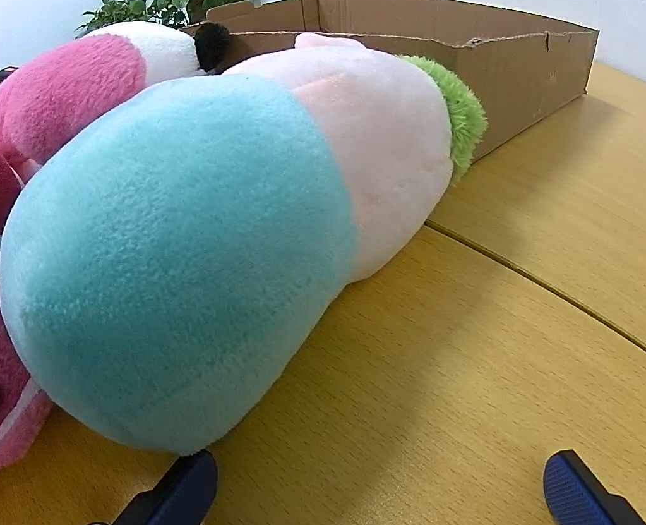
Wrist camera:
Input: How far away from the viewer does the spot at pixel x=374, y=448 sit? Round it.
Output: 4 in
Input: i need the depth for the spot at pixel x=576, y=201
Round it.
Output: 8 in
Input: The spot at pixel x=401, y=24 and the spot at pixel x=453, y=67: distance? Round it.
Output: 16 in
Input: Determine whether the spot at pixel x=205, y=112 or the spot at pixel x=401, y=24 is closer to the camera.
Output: The spot at pixel x=205, y=112
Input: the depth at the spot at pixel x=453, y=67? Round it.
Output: 6 in
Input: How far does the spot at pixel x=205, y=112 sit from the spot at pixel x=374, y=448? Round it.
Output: 4 in
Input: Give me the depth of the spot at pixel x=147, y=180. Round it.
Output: 3 in
